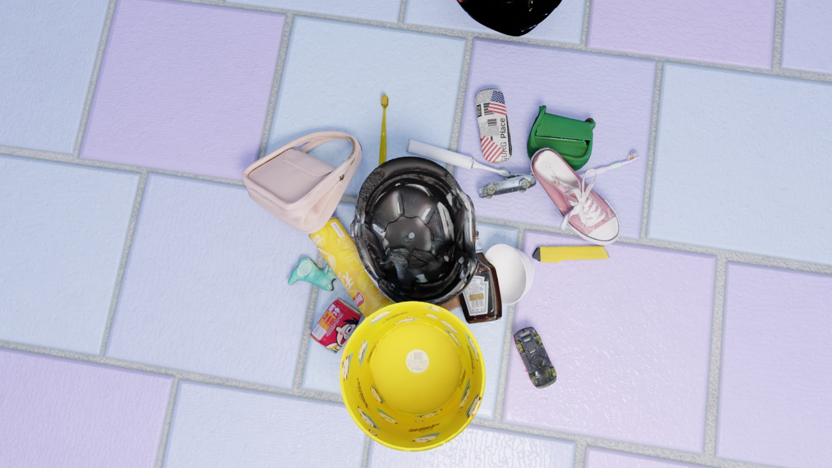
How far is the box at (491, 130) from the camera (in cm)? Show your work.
Opposite edges: (488, 88), (499, 163)
Actual size ~ 15.8 cm
Size in the image = sqrt((499 - 488)**2 + (163 - 88)**2) = 76 px
Focal length ~ 600 px
Depth = focal length * actual size / size in the image = 600 * 15.8 / 76 = 124.7 cm
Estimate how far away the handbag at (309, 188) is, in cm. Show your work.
Opposite edges: (343, 132), (287, 225)
Actual size ~ 21.7 cm
Size in the image = sqrt((343 - 287)**2 + (225 - 132)**2) = 109 px
Depth = focal length * actual size / size in the image = 600 * 21.7 / 109 = 119.4 cm
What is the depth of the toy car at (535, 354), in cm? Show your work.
Opposite edges: (522, 328), (548, 386)
Actual size ~ 12.2 cm
Size in the image = sqrt((548 - 522)**2 + (386 - 328)**2) = 64 px
Depth = focal length * actual size / size in the image = 600 * 12.2 / 64 = 114.4 cm
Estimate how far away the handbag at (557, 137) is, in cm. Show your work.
Opposite edges: (529, 132), (592, 149)
Actual size ~ 13.2 cm
Size in the image = sqrt((592 - 529)**2 + (149 - 132)**2) = 65 px
Depth = focal length * actual size / size in the image = 600 * 13.2 / 65 = 121.8 cm
